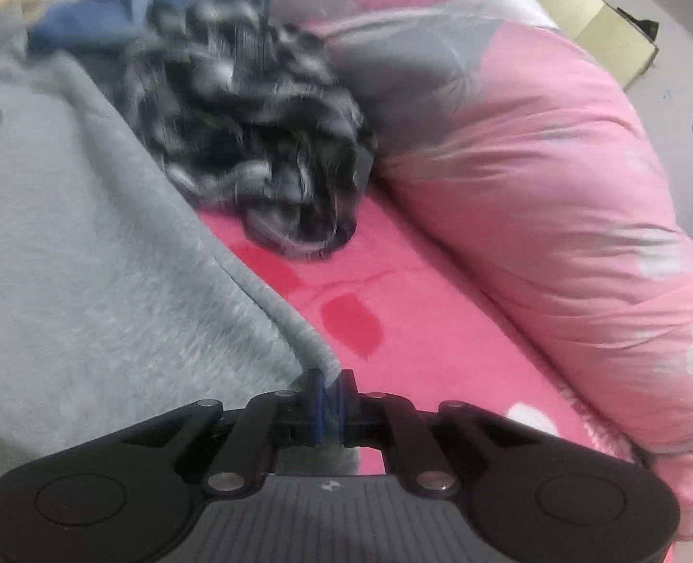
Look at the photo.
Operator: Depth-wise, which is further back, the point at (x=556, y=309) or the point at (x=248, y=325)?
Robot: The point at (x=556, y=309).
Operator: How far do you reckon the point at (x=449, y=5) is from the point at (x=602, y=147)? Round it. Don't use digits.
Robot: Twenty-one centimetres.
Operator: I need the actual distance from the point at (x=248, y=325) to the point at (x=431, y=346), not the on-screen one. Round it. Don't use digits.
Robot: Fifteen centimetres.
Operator: The point at (x=627, y=159) from the point at (x=556, y=309), distance? Round it. Don't use digits.
Robot: Eighteen centimetres.
Operator: Say the depth of the point at (x=602, y=147). Round it. Don't use digits.
Robot: Twenty-seven centimetres.
Operator: I'd like the distance from the camera to the point at (x=431, y=346). Round it. Don't use digits.
Robot: Twenty-five centimetres.
Operator: Quick one: depth of the point at (x=449, y=5)? Round it. Don't use digits.
Robot: Twenty-nine centimetres.
Operator: What depth does the camera see the point at (x=606, y=134) at? Round it. Don't use digits.
Robot: Twenty-seven centimetres.
